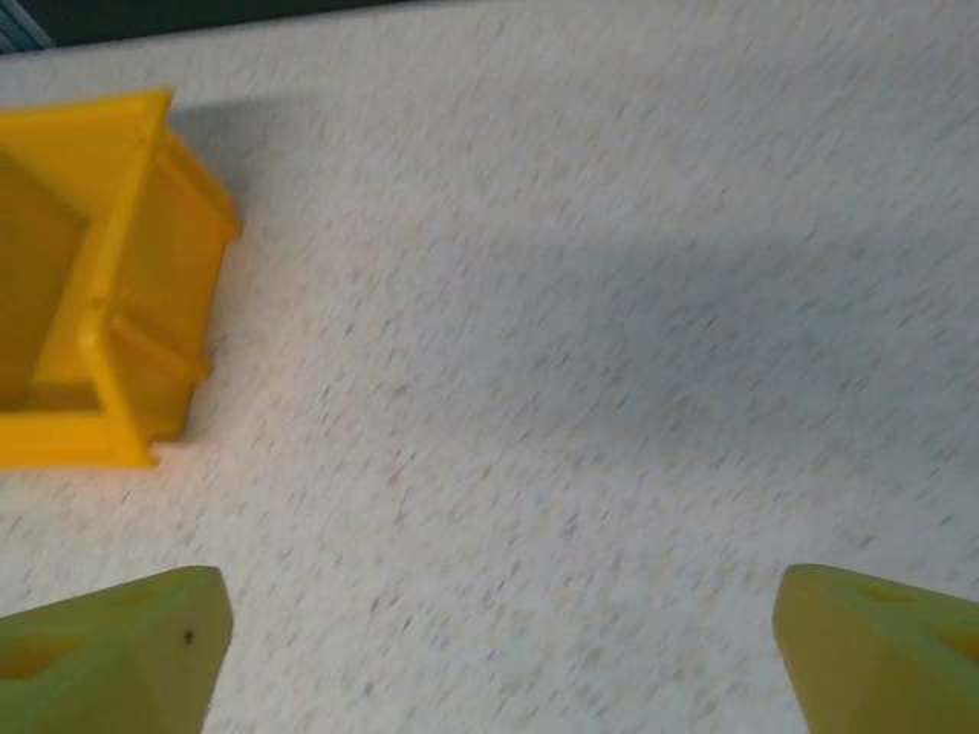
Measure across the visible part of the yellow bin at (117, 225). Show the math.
True span ≈ 18.1 cm
Edges: (120, 97), (120, 465)
Apparent span = 465 − 97 = 368 px
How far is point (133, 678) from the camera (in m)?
0.070
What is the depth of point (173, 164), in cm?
29.0
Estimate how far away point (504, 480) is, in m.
0.262
